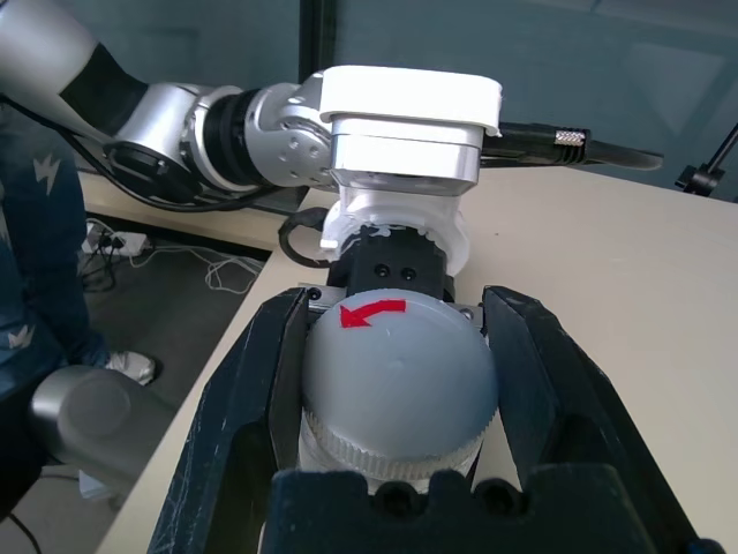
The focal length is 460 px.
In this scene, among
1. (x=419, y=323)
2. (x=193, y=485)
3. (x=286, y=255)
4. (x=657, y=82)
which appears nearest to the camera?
(x=193, y=485)

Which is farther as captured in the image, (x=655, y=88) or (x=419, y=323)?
(x=655, y=88)

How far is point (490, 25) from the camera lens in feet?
3.41

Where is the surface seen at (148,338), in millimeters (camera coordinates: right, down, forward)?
(-541, 158, 1153)

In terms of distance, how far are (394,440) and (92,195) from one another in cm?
126.5

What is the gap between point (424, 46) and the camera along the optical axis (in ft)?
3.59

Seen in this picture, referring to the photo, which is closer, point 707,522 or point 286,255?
point 707,522

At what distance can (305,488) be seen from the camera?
0.06 metres

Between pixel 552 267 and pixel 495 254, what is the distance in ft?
0.22

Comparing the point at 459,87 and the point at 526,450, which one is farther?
the point at 459,87

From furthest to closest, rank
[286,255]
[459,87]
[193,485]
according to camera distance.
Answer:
[286,255], [459,87], [193,485]

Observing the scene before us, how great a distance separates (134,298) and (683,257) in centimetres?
124.1

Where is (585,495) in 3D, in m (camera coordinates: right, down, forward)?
(0.029, 0.028, 0.058)

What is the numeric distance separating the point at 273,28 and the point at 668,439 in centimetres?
119.3

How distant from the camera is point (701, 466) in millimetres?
349

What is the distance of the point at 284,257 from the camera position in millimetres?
468

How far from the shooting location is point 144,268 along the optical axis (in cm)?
133.9

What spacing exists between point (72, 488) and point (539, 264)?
1004 mm

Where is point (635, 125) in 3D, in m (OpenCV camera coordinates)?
(0.681, -0.375, 1.110)

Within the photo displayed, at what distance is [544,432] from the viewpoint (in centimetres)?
8.3

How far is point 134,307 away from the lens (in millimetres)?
1224

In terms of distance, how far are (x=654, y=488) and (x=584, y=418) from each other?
0.01 m

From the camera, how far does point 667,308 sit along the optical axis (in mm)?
495
